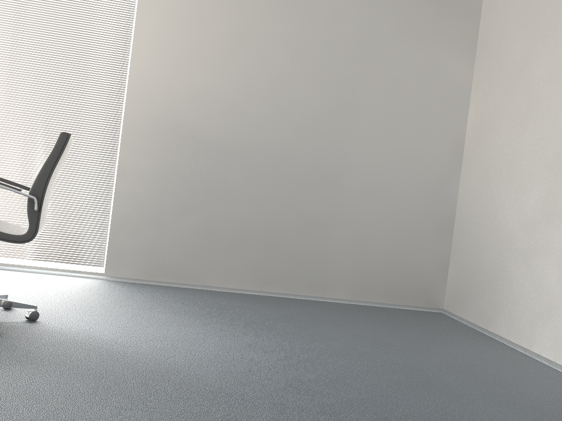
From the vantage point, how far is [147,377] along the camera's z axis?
82.2 inches

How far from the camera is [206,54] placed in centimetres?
422

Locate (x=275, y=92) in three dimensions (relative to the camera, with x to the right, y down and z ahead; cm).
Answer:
(-5, -105, 432)

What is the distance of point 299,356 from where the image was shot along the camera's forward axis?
8.73ft

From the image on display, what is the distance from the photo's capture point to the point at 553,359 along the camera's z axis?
312 centimetres

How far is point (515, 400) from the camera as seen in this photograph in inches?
93.5

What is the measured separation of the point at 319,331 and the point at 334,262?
1.24 metres

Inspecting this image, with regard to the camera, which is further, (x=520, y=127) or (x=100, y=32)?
(x=100, y=32)

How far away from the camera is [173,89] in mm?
4192

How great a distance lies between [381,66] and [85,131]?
2.68 m

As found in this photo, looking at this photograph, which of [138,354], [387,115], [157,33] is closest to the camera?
[138,354]

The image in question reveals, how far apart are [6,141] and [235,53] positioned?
2066 millimetres

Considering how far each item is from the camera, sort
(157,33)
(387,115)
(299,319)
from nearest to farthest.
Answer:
(299,319), (157,33), (387,115)

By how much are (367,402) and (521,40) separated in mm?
3212

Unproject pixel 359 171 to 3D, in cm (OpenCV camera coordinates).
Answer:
(71, -36, 444)

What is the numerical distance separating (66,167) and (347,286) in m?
2.68

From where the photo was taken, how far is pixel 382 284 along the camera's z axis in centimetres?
450

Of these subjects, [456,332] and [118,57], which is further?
[118,57]

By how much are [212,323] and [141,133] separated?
1.88 meters

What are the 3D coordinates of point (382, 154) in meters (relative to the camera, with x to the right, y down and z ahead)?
(0.93, -0.51, 4.47)

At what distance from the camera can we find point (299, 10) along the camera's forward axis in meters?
4.33

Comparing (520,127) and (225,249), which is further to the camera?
(225,249)

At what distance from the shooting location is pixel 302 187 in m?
4.37
